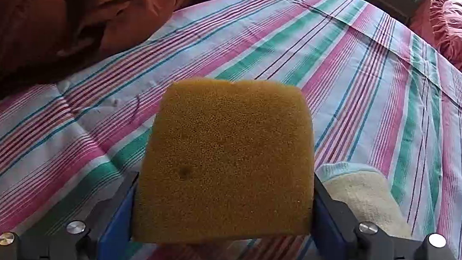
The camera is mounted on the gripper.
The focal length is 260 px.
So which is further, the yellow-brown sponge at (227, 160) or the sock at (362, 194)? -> sock
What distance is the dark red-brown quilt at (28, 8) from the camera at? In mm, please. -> 133
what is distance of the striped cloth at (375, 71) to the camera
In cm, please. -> 28.9
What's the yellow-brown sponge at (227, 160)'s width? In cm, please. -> 7.0
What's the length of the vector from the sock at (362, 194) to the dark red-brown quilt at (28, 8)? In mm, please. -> 243
